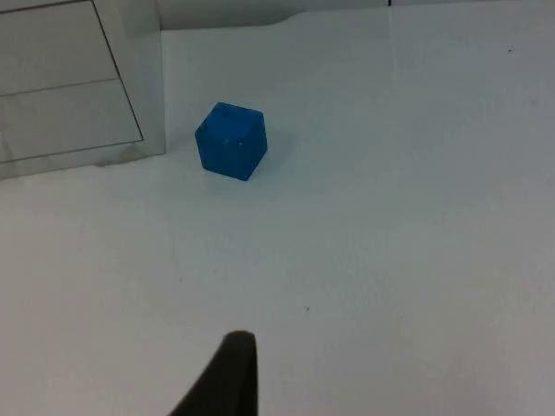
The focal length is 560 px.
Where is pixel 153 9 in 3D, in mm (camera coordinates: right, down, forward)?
(-147, -234, 669)

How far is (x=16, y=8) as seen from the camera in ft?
1.417

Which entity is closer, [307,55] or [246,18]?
[307,55]

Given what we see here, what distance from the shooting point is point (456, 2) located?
72.7 cm

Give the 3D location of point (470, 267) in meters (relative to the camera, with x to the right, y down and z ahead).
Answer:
(0.156, 0.048, 0.453)

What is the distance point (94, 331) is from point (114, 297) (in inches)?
1.27

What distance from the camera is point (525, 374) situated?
0.391 m

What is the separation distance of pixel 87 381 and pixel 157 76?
336 mm

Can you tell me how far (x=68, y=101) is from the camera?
504 millimetres

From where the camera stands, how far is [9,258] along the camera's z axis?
497mm

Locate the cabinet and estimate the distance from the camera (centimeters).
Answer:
(61, 77), 48.4 centimeters

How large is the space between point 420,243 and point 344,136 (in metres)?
0.150

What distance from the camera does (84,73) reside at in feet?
1.590

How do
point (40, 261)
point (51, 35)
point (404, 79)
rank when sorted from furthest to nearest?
point (404, 79) → point (40, 261) → point (51, 35)

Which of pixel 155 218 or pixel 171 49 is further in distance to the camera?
pixel 171 49

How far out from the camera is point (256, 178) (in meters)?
0.538

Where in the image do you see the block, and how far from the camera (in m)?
[230, 139], 0.505 m

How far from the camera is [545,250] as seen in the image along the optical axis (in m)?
0.458

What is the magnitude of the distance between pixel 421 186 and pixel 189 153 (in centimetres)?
23.2
